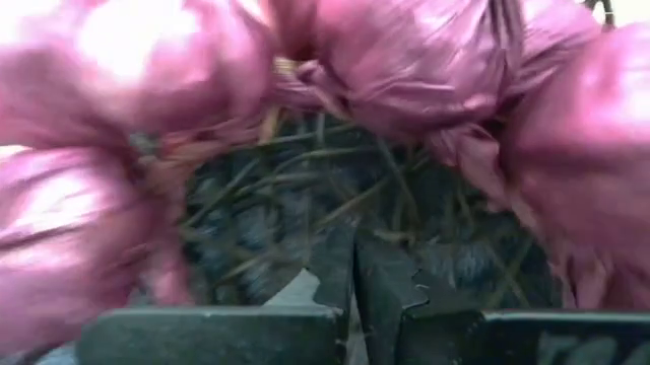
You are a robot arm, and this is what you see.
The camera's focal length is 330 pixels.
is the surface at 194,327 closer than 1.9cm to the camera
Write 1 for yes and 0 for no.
0
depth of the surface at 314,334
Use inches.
1.3
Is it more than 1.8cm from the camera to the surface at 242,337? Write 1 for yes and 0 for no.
1
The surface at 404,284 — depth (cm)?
6.6
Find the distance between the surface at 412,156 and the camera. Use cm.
16.0
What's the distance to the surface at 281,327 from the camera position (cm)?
3.4
